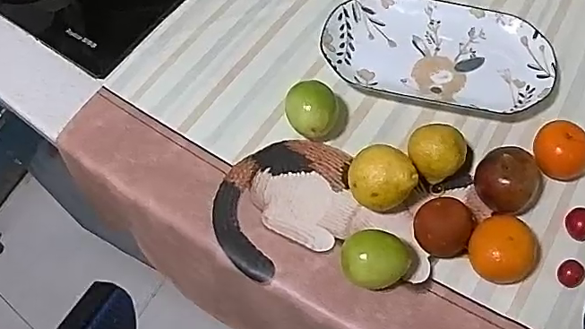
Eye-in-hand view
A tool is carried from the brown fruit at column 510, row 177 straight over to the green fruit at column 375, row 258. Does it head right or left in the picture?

left

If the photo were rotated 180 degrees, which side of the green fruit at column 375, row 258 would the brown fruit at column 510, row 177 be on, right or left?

left

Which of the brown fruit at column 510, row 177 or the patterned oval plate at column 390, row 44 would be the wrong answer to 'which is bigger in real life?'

the brown fruit

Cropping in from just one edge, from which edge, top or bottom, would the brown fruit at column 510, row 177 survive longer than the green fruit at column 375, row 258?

bottom

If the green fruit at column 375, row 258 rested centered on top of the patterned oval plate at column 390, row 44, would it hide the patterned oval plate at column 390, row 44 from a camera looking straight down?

no

